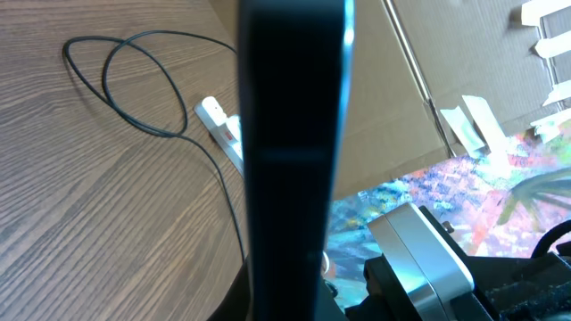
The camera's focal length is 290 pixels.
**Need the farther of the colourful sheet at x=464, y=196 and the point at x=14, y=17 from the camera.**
colourful sheet at x=464, y=196

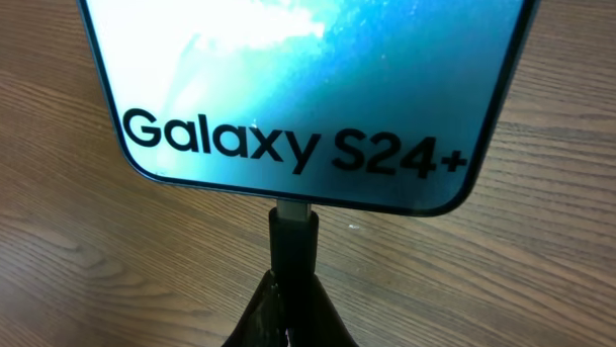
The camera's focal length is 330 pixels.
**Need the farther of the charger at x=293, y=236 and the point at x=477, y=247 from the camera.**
point at x=477, y=247

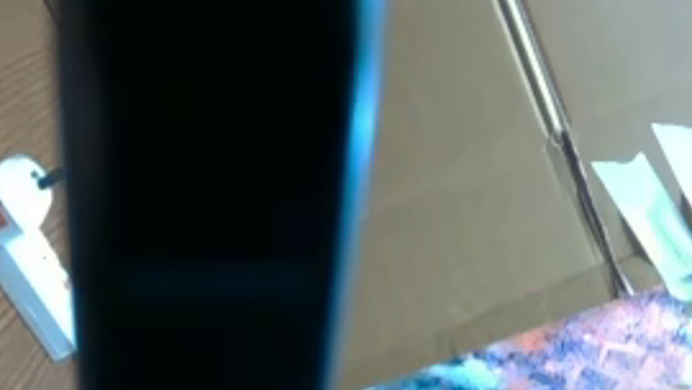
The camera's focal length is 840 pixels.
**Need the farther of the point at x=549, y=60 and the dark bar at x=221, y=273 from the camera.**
point at x=549, y=60

